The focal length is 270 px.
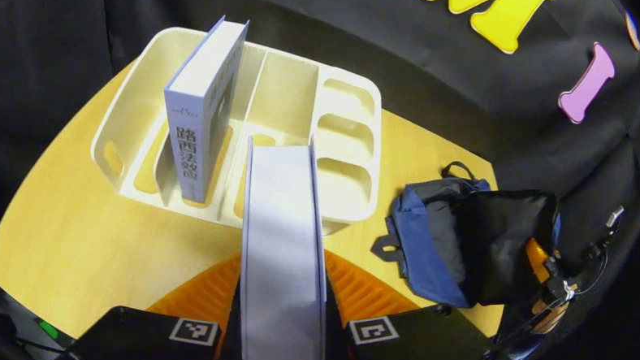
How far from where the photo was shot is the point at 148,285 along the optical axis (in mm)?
273

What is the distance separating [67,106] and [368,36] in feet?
3.066

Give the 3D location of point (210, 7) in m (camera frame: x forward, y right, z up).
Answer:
(0.420, -0.237, 0.443)

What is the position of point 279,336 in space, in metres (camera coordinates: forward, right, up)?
(0.083, -0.012, -0.071)

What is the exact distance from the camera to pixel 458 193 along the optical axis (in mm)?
500

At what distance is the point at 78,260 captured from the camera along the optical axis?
233 millimetres

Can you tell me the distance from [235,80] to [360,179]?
242 mm

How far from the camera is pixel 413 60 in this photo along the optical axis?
0.505 meters

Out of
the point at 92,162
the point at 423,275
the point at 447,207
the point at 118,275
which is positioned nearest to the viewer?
the point at 118,275

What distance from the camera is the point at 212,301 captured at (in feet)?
0.284

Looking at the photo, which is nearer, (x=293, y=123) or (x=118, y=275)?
(x=118, y=275)

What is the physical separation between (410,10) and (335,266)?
22.01 inches

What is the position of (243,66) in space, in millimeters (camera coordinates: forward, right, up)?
(329, -109, 188)

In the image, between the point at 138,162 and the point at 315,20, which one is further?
the point at 315,20

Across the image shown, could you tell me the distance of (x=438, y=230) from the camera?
0.514 m

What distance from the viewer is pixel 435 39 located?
0.449 metres

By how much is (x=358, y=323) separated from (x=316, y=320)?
1.03 inches

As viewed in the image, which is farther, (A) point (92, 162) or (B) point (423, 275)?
(B) point (423, 275)

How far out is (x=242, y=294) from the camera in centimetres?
9.3

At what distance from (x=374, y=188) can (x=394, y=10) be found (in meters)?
0.426

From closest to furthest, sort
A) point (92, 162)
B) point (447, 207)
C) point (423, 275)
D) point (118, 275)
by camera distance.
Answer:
point (118, 275) → point (92, 162) → point (423, 275) → point (447, 207)

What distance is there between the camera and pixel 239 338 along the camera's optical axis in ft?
0.223

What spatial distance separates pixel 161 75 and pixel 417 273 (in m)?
0.597
